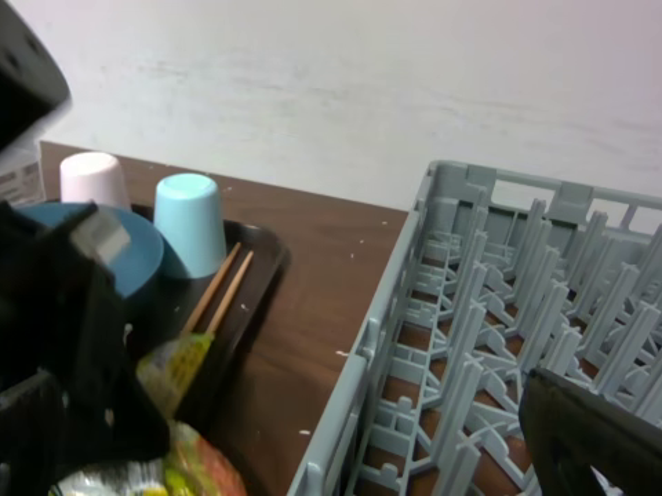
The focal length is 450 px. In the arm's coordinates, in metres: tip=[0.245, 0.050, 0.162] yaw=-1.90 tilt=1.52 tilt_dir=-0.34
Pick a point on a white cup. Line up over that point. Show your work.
White cup: pixel (91, 171)
Going straight down, the gripper lands: below the picture
Gap right in the picture ≈ -0.197 m
Gap up in the picture ≈ 0.354 m
Picture right, in the arm's axes = (cos(yaw), sin(yaw)) = (cos(-1.90), sin(-1.90)) = (-0.323, -0.946)
Picture up, in the arm's axes = (-sin(yaw), cos(yaw)) = (0.946, -0.323)
Move = gap right × picture right + gap up × picture up = -0.197 × (-0.323, -0.946) + 0.354 × (0.946, -0.323) = (0.399, 0.072) m
Target = tip + move = (0.245, 0.050) + (0.399, 0.072) = (0.644, 0.122) m
Distance to move = √(0.399² + 0.072²) = 0.405 m
Lined up before moving (within 0.02 m)? 0.405 ≥ 0.02, so no
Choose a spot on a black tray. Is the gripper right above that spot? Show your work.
Black tray: pixel (170, 296)
Going straight down, the gripper lands: below the picture
Gap right in the picture ≈ -0.106 m
Gap up in the picture ≈ 0.270 m
Picture right, in the arm's axes = (cos(yaw), sin(yaw)) = (cos(-1.90), sin(-1.90)) = (-0.323, -0.946)
Picture up, in the arm's axes = (-sin(yaw), cos(yaw)) = (0.946, -0.323)
Move = gap right × picture right + gap up × picture up = -0.106 × (-0.323, -0.946) + 0.270 × (0.946, -0.323) = (0.290, 0.013) m
Target = tip + move = (0.245, 0.050) + (0.290, 0.013) = (0.535, 0.063) m
Distance to move = √(0.290² + 0.013²) = 0.290 m
Lined up (within 0.02 m)? 0.290 ≥ 0.02, so no
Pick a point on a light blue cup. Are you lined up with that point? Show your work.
Light blue cup: pixel (189, 222)
Going straight down, the gripper lands: below the picture
Gap right in the picture ≈ -0.092 m
Gap up in the picture ≈ 0.303 m
Picture right, in the arm's axes = (cos(yaw), sin(yaw)) = (cos(-1.90), sin(-1.90)) = (-0.323, -0.946)
Picture up, in the arm's axes = (-sin(yaw), cos(yaw)) = (0.946, -0.323)
Move = gap right × picture right + gap up × picture up = -0.092 × (-0.323, -0.946) + 0.303 × (0.946, -0.323) = (0.316, -0.011) m
Target = tip + move = (0.245, 0.050) + (0.316, -0.011) = (0.561, 0.039) m
Distance to move = √(0.316² + (-0.011)²) = 0.316 m
Lined up (within 0.02 m)? 0.316 ≥ 0.02, so no
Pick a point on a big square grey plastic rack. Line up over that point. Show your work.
Big square grey plastic rack: pixel (533, 287)
Going straight down, the gripper lands: below the picture
Gap right in the picture ≈ 0.201 m
Gap up in the picture ≈ 0.241 m
Picture right, in the arm's axes = (cos(yaw), sin(yaw)) = (cos(-1.90), sin(-1.90)) = (-0.323, -0.946)
Picture up, in the arm's axes = (-sin(yaw), cos(yaw)) = (0.946, -0.323)
Move = gap right × picture right + gap up × picture up = 0.201 × (-0.323, -0.946) + 0.241 × (0.946, -0.323) = (0.163, -0.268) m
Target = tip + move = (0.245, 0.050) + (0.163, -0.268) = (0.408, -0.218) m
Distance to move = √(0.163² + (-0.268)²) = 0.314 m
Lined up before moving (within 0.02 m)? 0.314 ≥ 0.02, so no
